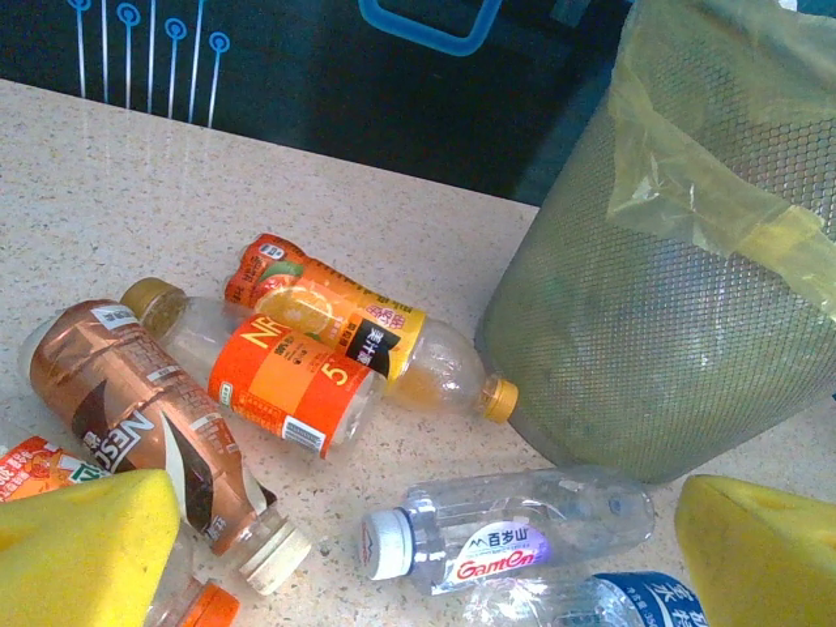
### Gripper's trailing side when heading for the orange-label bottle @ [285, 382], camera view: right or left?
right

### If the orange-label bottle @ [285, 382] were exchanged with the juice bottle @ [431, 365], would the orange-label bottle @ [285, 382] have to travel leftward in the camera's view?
no

